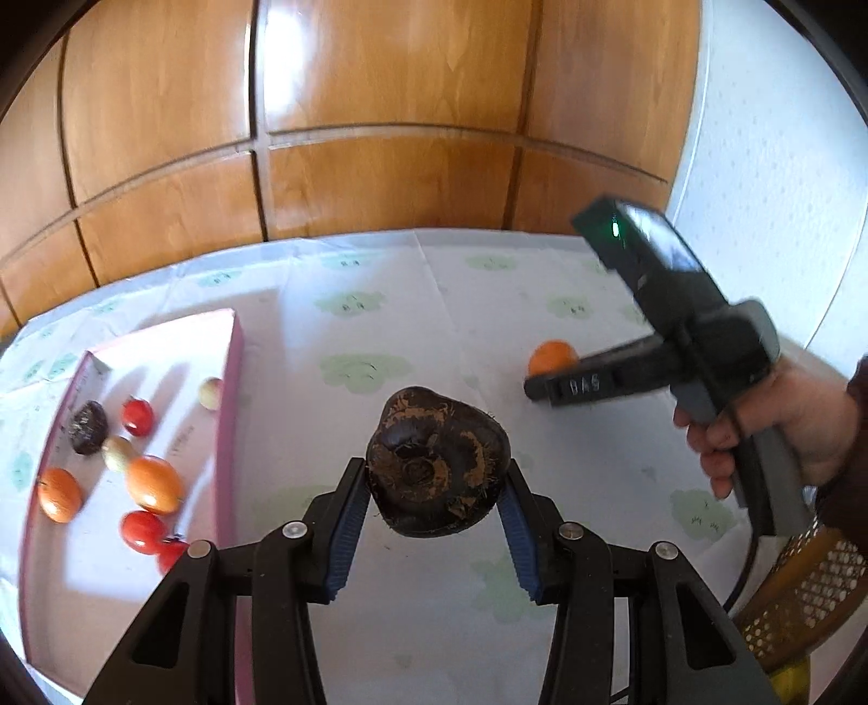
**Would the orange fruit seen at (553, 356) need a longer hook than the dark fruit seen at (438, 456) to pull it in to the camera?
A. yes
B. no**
A

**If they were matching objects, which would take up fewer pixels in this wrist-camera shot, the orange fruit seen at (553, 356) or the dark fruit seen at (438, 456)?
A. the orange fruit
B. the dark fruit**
A

